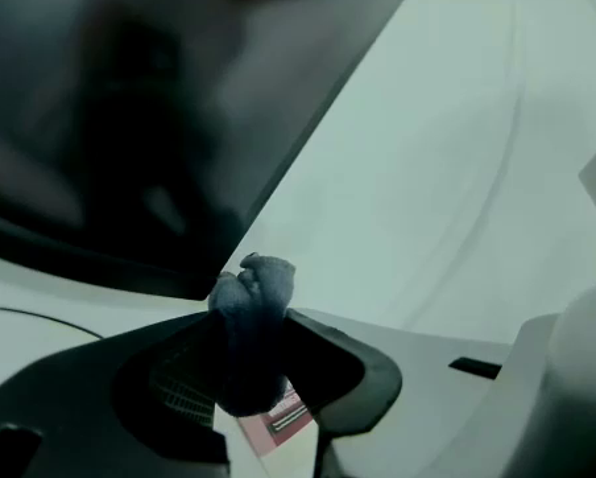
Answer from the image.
1. What distance is the spot at 393,112 from the camera at (millimeters)?
The spot at 393,112 sits about 335 mm away.
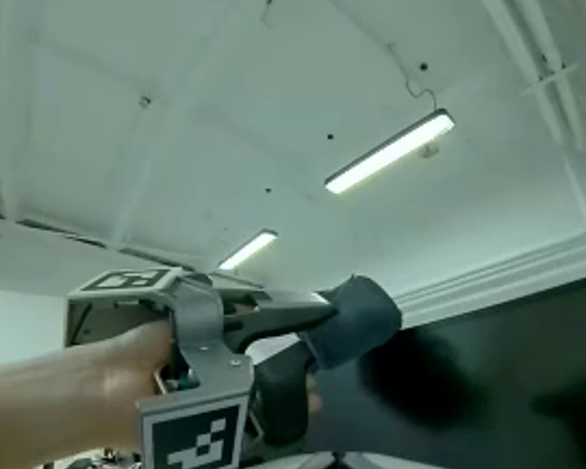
2. What distance is the cloth near 350,320 from the camera at (millimeters)?
The cloth near 350,320 sits about 249 mm away.
